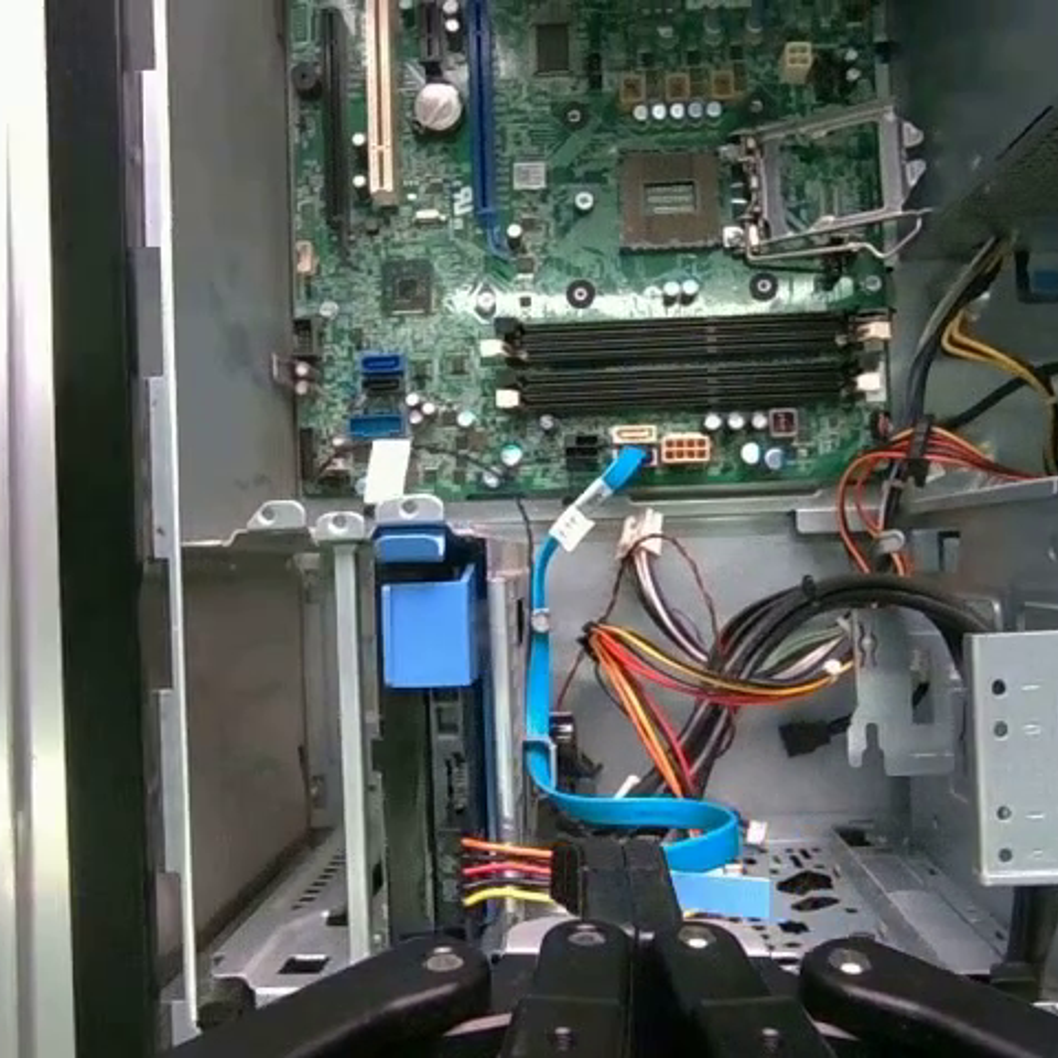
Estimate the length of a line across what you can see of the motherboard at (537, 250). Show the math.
Actual span ≈ 24.1 cm
Opposite edges: (294, 250), (884, 250)
Span in pixels = 884 - 294 = 590 px
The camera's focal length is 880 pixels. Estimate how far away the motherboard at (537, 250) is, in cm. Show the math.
Distance = focal length * actual span / span in pixels = 880 * 24.1 / 590 = 35.9 cm
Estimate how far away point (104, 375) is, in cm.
20.8
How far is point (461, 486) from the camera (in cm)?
36.1
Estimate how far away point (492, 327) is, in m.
0.362
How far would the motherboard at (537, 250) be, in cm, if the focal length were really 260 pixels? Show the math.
Distance = focal length * actual span / span in pixels = 260 * 24.1 / 590 = 10.6 cm
